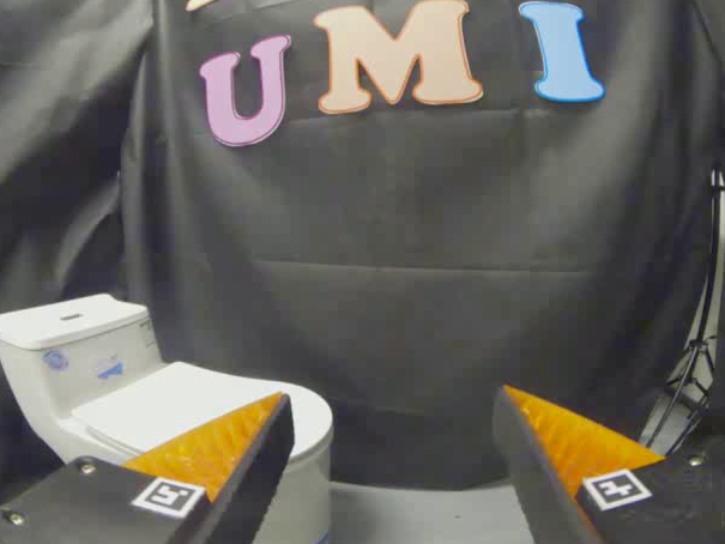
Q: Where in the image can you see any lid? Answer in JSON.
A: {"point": [163, 402]}
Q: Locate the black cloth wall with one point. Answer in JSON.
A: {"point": [433, 258]}
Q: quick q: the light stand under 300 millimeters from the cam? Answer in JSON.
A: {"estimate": false}
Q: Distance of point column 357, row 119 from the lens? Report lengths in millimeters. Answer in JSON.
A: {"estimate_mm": 804}
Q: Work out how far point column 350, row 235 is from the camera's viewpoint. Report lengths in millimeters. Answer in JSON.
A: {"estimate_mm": 865}
